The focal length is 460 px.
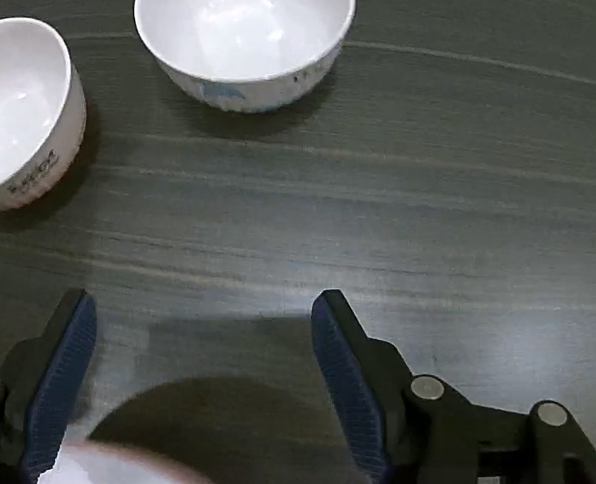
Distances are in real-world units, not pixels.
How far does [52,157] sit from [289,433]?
182 mm

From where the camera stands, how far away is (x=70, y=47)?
0.876 feet

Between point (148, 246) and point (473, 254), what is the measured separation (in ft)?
0.59

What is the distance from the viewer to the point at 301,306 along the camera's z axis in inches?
9.09

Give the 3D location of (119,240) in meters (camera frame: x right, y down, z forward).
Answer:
(-0.096, 0.000, 0.235)

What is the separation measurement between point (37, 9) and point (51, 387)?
32.4 centimetres

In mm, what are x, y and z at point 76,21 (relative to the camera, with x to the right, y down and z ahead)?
(-156, -158, 273)

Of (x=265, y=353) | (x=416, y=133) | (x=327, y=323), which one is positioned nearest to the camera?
(x=327, y=323)

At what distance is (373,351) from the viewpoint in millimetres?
96

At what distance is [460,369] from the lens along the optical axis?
22.7 centimetres

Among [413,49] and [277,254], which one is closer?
[277,254]

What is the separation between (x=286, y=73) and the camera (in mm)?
198

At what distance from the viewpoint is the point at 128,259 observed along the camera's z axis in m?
0.23

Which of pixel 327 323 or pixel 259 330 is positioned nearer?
pixel 327 323

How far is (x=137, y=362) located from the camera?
0.22 m

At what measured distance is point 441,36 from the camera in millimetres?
279

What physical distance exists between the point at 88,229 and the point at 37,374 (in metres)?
0.18

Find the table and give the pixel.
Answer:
(464,211)
